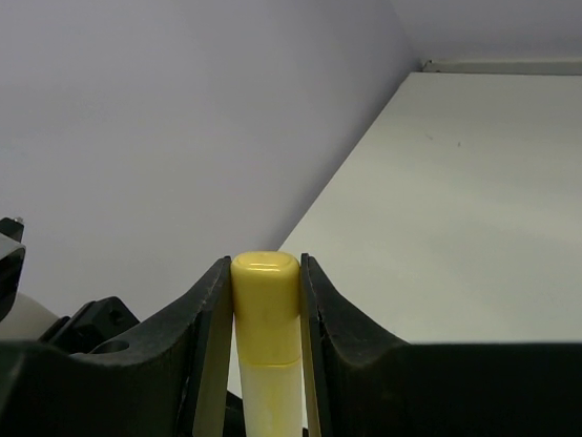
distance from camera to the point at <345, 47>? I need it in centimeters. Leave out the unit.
65.7
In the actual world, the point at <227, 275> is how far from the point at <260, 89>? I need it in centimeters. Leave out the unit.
52.1
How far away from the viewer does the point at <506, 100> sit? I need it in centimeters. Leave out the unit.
57.9
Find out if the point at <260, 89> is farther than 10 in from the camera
Yes.
